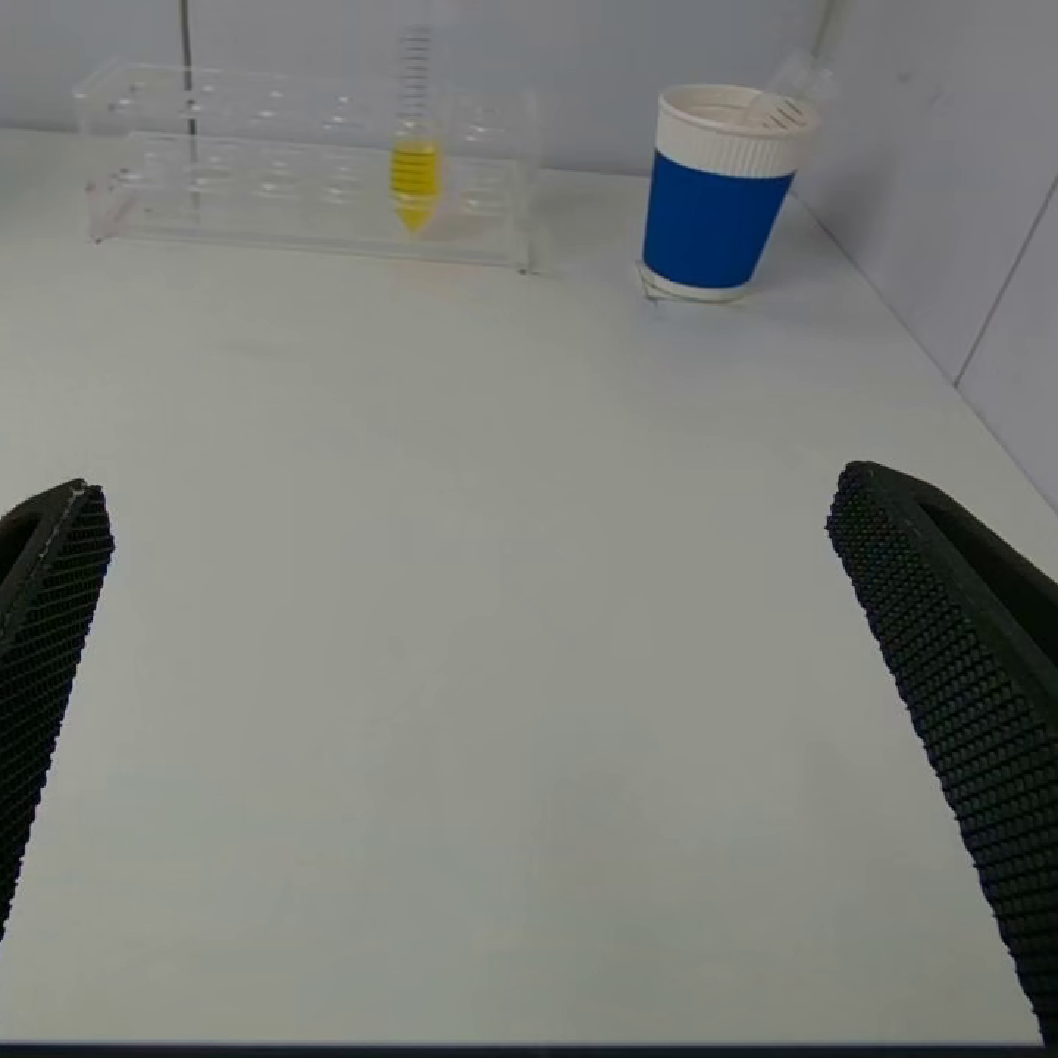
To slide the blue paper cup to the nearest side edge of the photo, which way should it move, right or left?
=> right
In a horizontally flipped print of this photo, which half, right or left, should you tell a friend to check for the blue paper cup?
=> left
